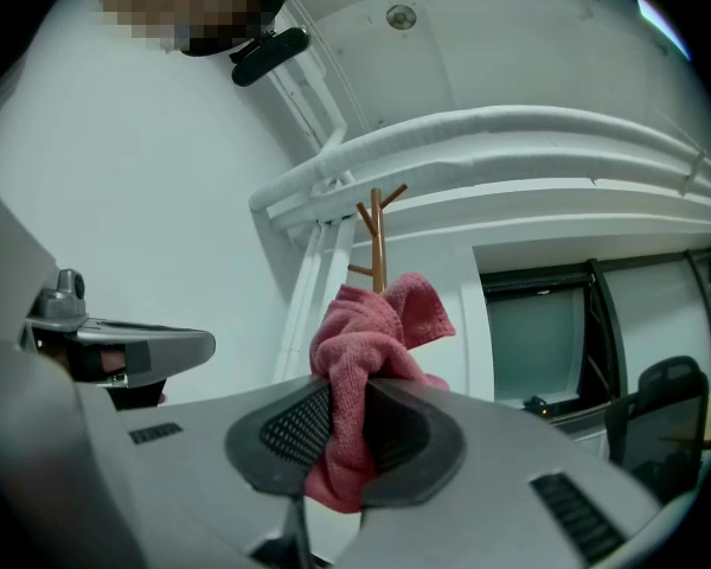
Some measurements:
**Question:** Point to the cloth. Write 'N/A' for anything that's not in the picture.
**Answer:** (366, 366)

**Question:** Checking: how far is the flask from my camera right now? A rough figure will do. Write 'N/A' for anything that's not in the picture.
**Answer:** N/A

